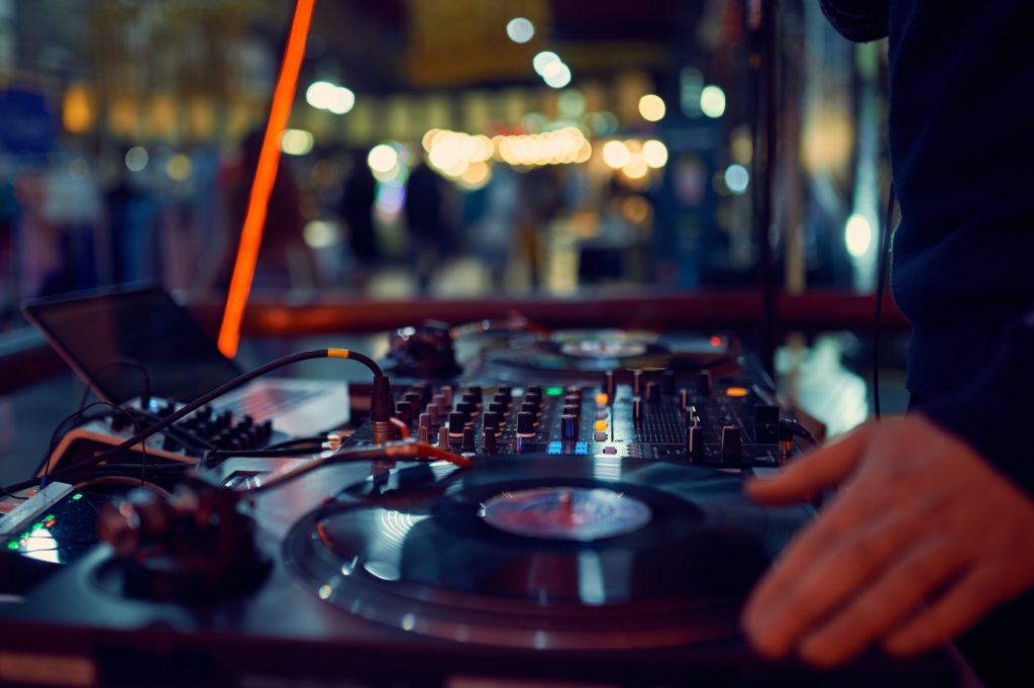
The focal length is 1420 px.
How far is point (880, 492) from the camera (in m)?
0.71
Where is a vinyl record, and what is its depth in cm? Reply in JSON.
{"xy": [545, 553], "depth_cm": 77.4}
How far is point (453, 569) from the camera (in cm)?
76.3
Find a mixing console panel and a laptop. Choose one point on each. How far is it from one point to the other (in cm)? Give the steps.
Mixing console panel: pixel (603, 420), depth ~ 106.0 cm
Laptop: pixel (174, 358), depth ~ 133.8 cm
Gap across the image ~ 38.9 cm
Depth gap = 133.8 - 106.0 = 27.8 cm
Straight-line distance = sqrt(gap across the image**2 + depth gap**2) = sqrt(38.9**2 + 27.8**2) = 47.8 cm
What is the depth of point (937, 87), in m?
0.90
